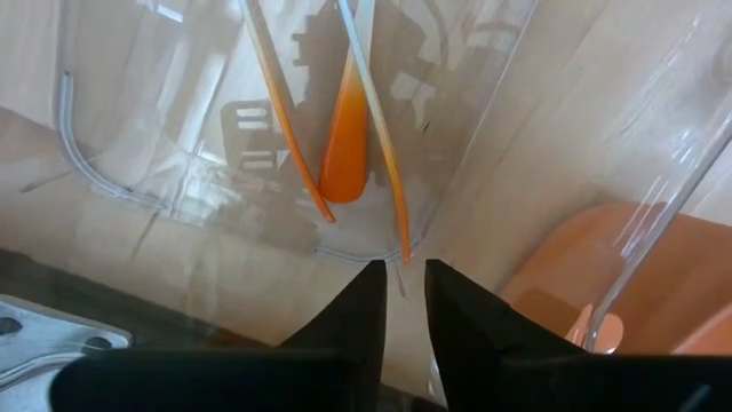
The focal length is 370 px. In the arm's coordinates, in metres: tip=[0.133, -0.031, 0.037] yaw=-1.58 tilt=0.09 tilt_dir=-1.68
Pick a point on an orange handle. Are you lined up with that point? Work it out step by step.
Orange handle: at (344, 172)
Spot straight below the gripper: (382, 213)
Gap right in the image ≈ -0.015 m
Gap up in the image ≈ 0.020 m
Image right, in the arm's axes = (cos(yaw), sin(yaw)) = (cos(-1.58), sin(-1.58)) = (-0.009, -1.000)
Image up, in the arm's axes = (-sin(yaw), cos(yaw)) = (1.000, -0.009)
Move = gap right * image right + gap up * image up = -0.015 * (-0.009, -1.000) + 0.020 * (1.000, -0.009) = (0.020, 0.015) m
Goal = tip + move = (0.133, -0.031) + (0.020, 0.015) = (0.153, -0.016) m
Length of the move = sqrt(0.020^2 + 0.015^2) = 0.025 m
Lined up (within 0.02 m)? 0.025 >= 0.02, so no
